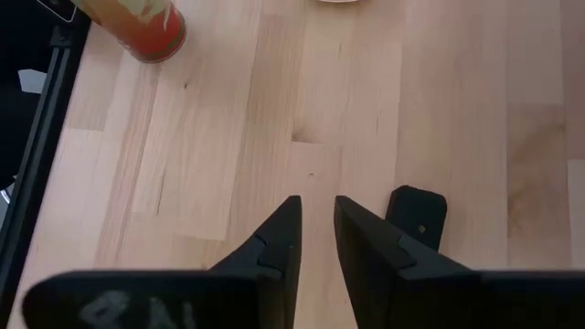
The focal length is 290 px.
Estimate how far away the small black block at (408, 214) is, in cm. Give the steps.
Physical span ≈ 4.3 cm
Edges: (388, 209), (443, 224)
Span in pixels = √((443 − 388)² + (224 − 209)²) = 57 px
Depth = focal length × physical span / span in pixels = 290 × 4.3 / 57 = 21.9 cm
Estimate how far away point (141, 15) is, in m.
0.245
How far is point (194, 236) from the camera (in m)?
0.264
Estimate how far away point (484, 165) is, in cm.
25.6
